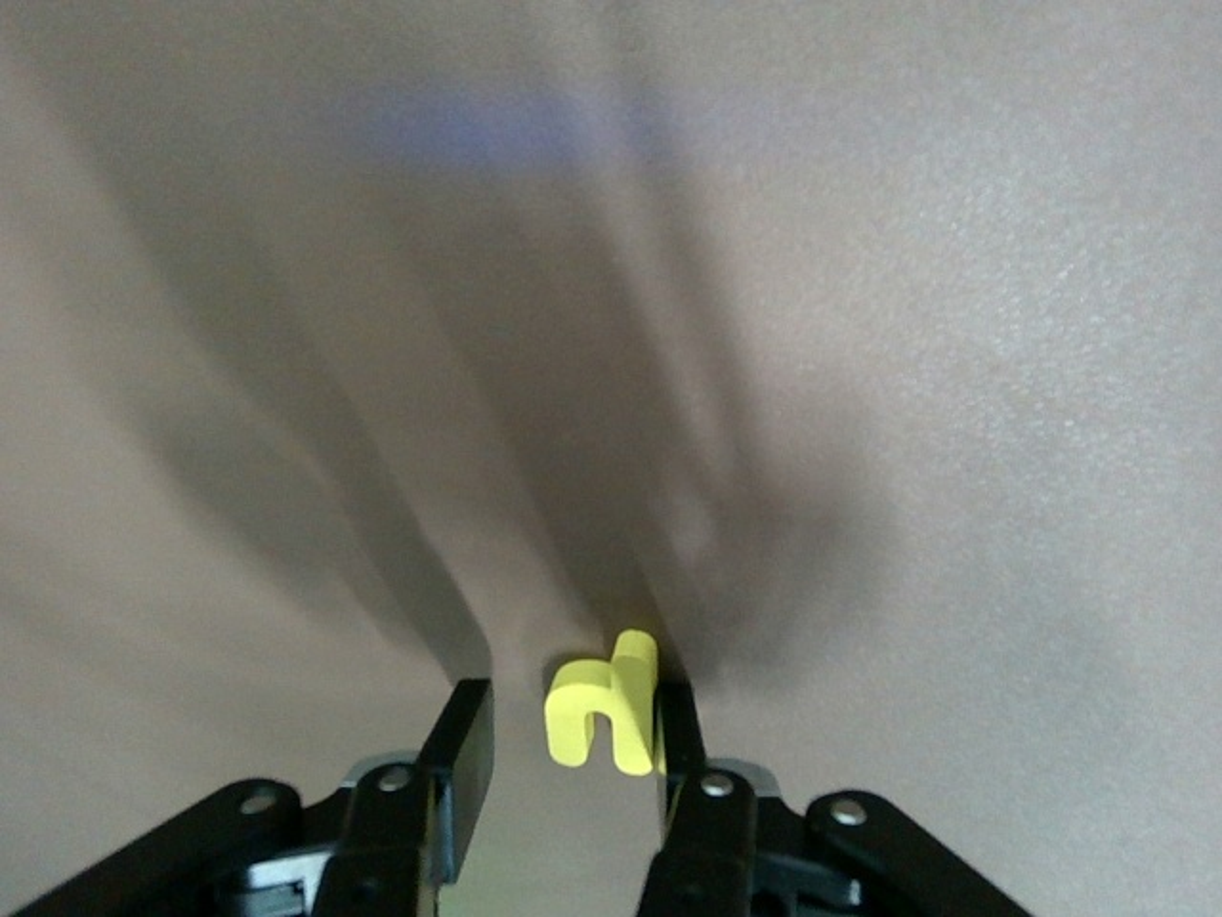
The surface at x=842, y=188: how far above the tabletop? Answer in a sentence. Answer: Measured up from the tabletop, the surface at x=842, y=188 is at 0.000m.
